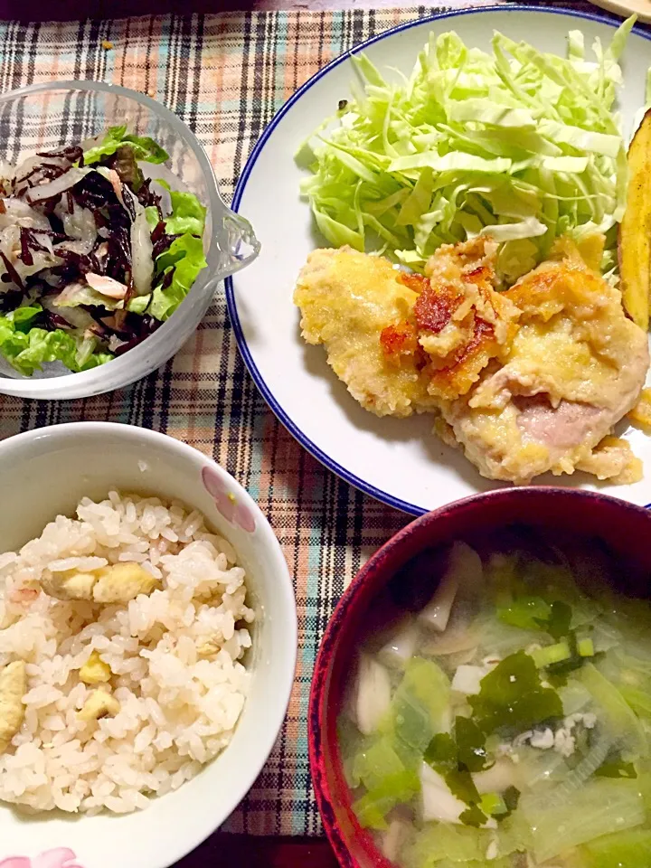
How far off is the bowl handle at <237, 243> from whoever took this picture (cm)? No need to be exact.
43cm
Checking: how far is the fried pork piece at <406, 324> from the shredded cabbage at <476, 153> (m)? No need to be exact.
0.07m
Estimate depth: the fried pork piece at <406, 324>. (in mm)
418mm
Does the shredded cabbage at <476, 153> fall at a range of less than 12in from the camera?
nope
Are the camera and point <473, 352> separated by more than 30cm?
yep
